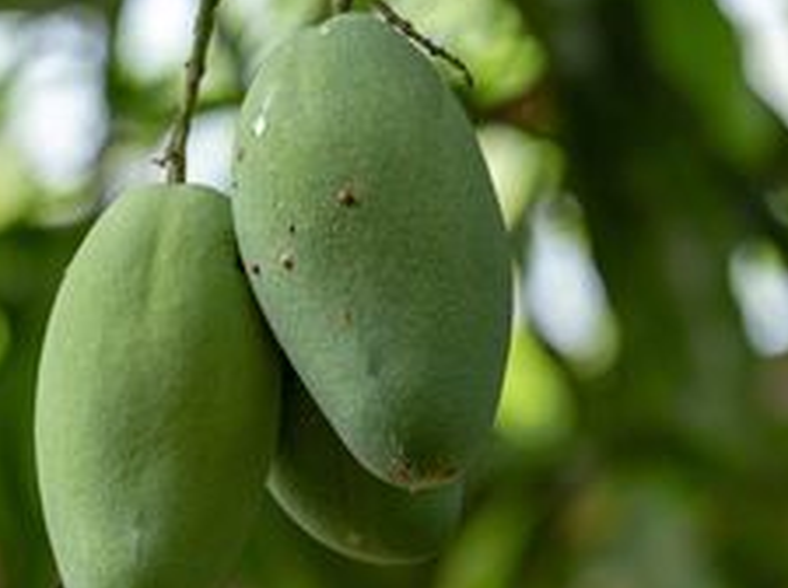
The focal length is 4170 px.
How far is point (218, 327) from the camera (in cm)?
109.2
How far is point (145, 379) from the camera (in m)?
1.087
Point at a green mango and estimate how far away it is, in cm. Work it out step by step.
Position in the image: (376, 246)
Opposite edges: (320, 26), (436, 481)
Size in the image = √((436 − 320)² + (481 − 26)²) = 470 px
True size ≈ 12.0 cm
Depth = focal length × true size / size in the image = 4170 × 12.0 / 470 = 106.5 cm
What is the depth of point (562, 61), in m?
1.882
